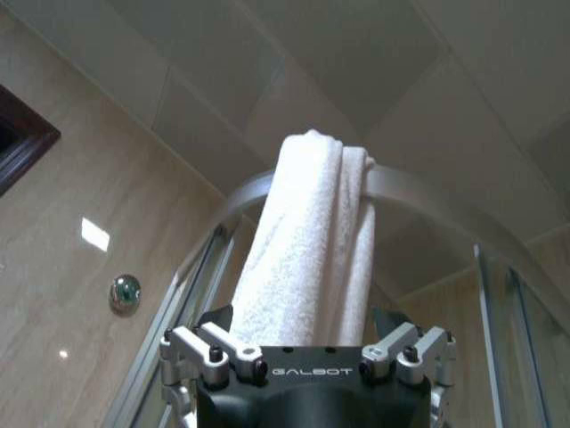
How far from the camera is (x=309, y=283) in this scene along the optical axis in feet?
1.186

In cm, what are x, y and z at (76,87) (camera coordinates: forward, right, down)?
(107.8, -79.6, -36.1)

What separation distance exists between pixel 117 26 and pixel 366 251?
38.56 inches

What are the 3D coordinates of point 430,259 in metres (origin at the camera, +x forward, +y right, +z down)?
(1.104, 0.543, 0.121)

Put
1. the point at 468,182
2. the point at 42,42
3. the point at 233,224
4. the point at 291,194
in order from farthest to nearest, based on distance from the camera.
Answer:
the point at 42,42 > the point at 468,182 > the point at 233,224 > the point at 291,194

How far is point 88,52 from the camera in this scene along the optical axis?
41.23 inches

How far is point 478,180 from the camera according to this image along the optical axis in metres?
0.876

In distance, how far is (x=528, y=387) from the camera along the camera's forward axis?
44.8cm

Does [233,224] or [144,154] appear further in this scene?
[144,154]

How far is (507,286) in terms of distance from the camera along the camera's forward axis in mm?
545

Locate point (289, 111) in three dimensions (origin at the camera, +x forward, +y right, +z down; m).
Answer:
(0.939, 0.004, -0.254)

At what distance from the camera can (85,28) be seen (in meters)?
0.993

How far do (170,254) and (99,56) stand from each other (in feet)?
1.946

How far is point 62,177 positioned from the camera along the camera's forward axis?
37.75 inches

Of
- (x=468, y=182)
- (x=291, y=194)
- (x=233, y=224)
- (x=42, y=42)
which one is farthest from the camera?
(x=42, y=42)

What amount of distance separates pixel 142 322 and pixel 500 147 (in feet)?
3.764

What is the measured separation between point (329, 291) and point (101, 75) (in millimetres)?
1131

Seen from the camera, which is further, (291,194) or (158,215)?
(158,215)

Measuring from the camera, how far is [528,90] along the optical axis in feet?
2.322

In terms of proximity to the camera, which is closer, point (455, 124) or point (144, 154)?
point (455, 124)

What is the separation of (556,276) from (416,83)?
0.599 metres

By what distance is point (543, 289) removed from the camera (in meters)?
0.562

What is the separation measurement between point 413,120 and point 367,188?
39.7 centimetres
